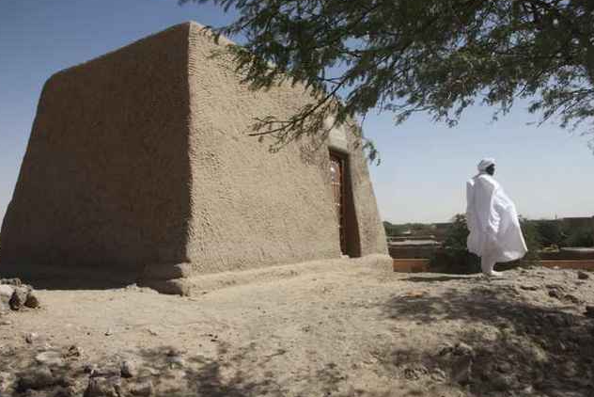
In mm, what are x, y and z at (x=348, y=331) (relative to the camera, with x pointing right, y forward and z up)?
(386, 3278, -1001)

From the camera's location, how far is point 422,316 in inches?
141

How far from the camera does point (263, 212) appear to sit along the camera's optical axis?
554cm

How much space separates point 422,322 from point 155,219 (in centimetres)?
290

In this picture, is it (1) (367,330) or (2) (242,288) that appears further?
(2) (242,288)

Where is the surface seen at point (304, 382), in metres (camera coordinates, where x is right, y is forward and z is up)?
(0.04, 2.64, -1.11)

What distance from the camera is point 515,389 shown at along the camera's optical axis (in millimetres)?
2653

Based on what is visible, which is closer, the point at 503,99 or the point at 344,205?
the point at 503,99

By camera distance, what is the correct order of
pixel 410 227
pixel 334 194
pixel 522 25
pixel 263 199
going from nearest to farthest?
pixel 522 25
pixel 263 199
pixel 334 194
pixel 410 227

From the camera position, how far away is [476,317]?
360 centimetres

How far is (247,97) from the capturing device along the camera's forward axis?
5.70 meters

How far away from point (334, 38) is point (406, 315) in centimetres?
227

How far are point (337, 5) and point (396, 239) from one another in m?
19.0

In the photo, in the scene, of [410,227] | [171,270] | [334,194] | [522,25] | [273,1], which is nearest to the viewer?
[273,1]

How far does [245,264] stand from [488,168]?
367 cm

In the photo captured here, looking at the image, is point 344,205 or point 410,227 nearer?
point 344,205

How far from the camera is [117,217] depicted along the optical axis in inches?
199

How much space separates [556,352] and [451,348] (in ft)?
3.07

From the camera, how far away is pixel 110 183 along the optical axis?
17.2 ft

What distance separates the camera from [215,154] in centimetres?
491

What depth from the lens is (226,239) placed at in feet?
16.0

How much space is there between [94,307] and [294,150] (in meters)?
3.66

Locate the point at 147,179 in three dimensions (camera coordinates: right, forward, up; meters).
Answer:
(-1.67, 4.89, 0.21)
